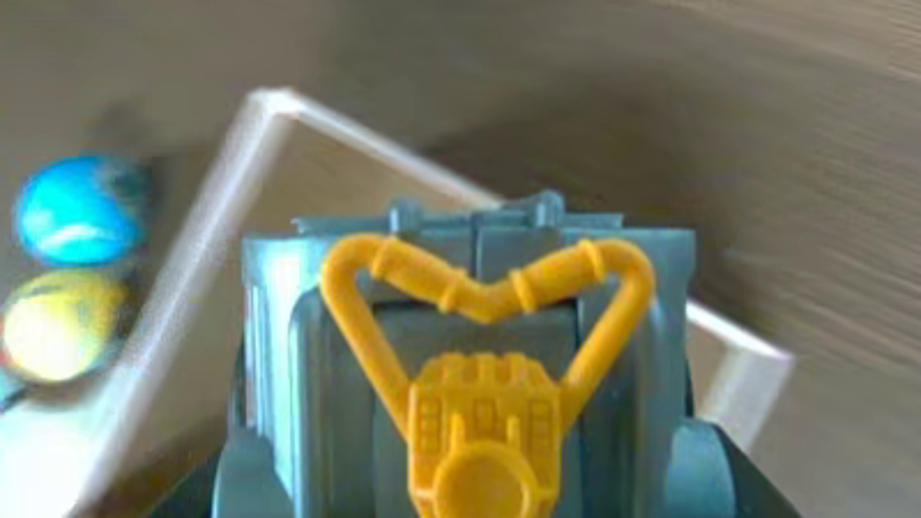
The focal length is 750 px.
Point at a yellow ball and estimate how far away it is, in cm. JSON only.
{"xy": [61, 314], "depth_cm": 37.5}
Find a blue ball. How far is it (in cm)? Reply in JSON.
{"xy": [81, 212], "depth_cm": 38.4}
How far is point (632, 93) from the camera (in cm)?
32.4
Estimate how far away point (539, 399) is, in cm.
5.8
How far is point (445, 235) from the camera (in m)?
0.074
